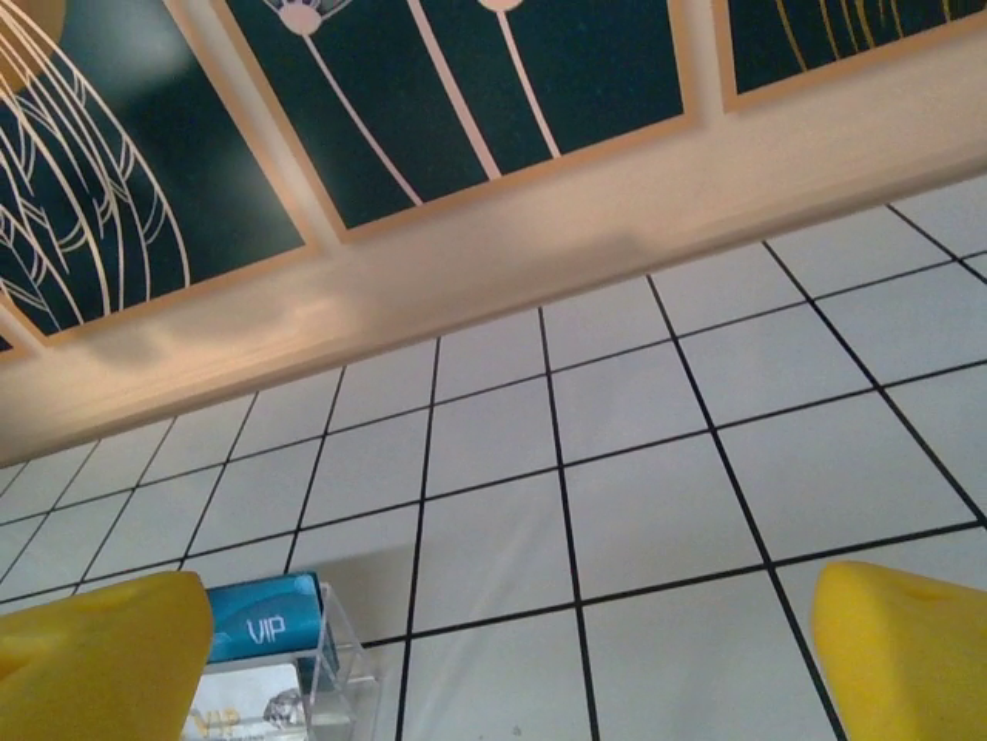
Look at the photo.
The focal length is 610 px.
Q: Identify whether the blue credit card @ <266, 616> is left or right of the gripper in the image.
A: left
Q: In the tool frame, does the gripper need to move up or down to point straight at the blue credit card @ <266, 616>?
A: down
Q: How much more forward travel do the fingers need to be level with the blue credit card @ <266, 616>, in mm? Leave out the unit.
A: 152
